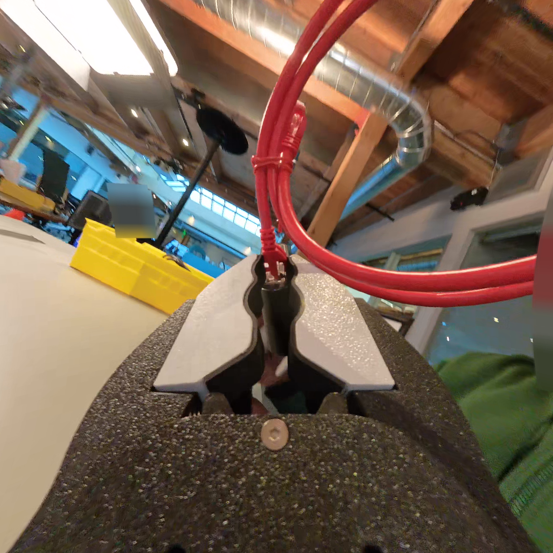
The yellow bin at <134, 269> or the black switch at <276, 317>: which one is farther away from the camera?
The yellow bin
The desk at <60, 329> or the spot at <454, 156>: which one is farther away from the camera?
The spot at <454, 156>
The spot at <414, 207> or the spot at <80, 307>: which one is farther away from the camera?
The spot at <414, 207>
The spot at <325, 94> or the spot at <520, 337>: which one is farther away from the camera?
The spot at <325, 94>
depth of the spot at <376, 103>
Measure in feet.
Roughly 5.6 ft
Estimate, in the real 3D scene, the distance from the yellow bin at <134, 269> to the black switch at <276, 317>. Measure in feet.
Roughly 1.5 ft
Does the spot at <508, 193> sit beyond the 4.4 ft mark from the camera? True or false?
True
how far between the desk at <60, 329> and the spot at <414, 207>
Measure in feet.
Roughly 12.9 ft
